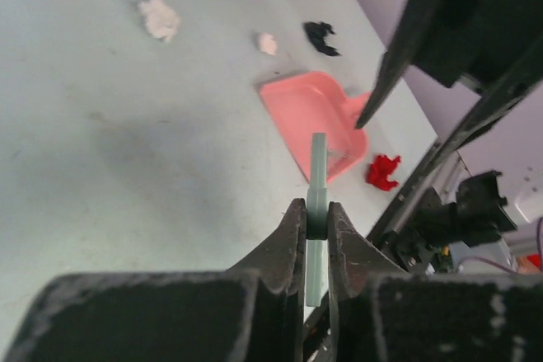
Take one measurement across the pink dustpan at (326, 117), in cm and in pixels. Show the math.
True size: about 14.2 cm
Edge pixels: (303, 74), (352, 165)
Size in the image = sqrt((352 - 303)^2 + (165 - 74)^2) = 103 px
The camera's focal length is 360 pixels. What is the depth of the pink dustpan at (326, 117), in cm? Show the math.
Depth = focal length * true size / size in the image = 360 * 14.2 / 103 = 49.6 cm
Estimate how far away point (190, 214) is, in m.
0.32
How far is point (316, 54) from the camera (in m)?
0.56
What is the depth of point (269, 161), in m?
0.41
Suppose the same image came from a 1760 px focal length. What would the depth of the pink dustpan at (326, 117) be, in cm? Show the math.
Depth = focal length * true size / size in the image = 1760 * 14.2 / 103 = 242.6 cm
